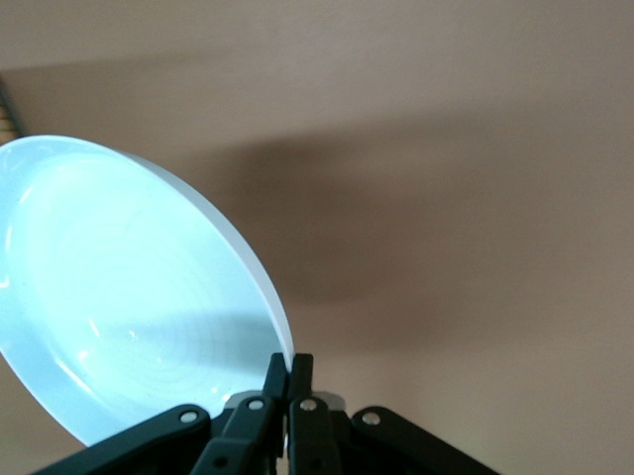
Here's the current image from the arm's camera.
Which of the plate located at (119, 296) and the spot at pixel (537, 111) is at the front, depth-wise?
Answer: Looks like the plate located at (119, 296).
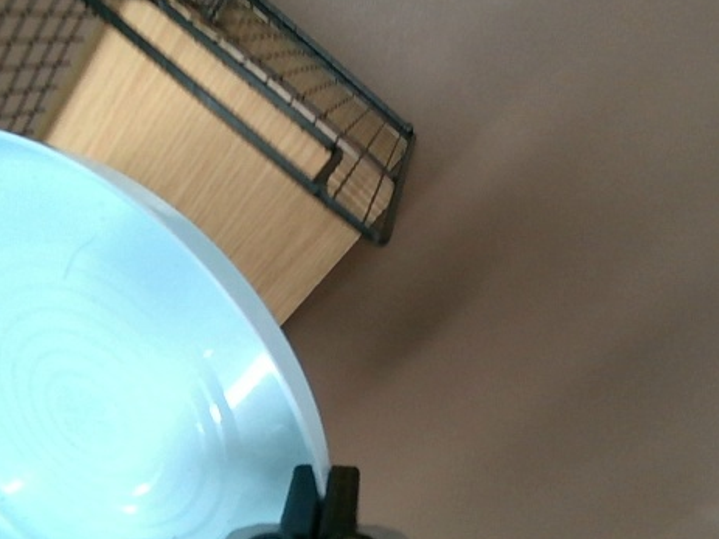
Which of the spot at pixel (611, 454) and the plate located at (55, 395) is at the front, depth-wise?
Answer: Looks like the plate located at (55, 395).
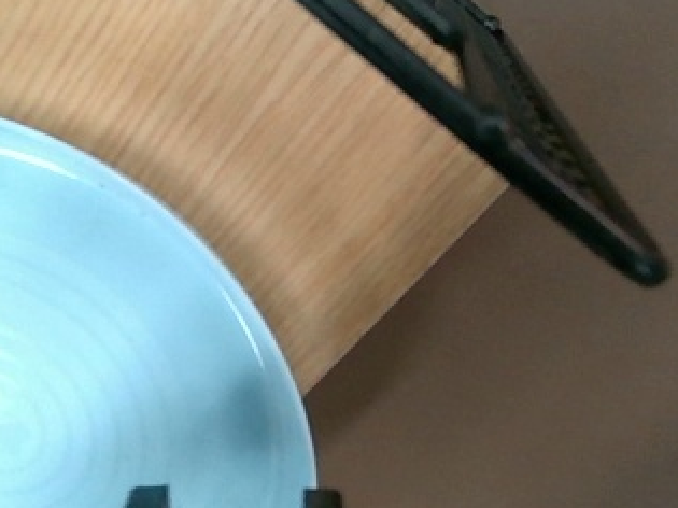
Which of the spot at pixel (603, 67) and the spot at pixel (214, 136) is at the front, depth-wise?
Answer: Looks like the spot at pixel (214, 136).
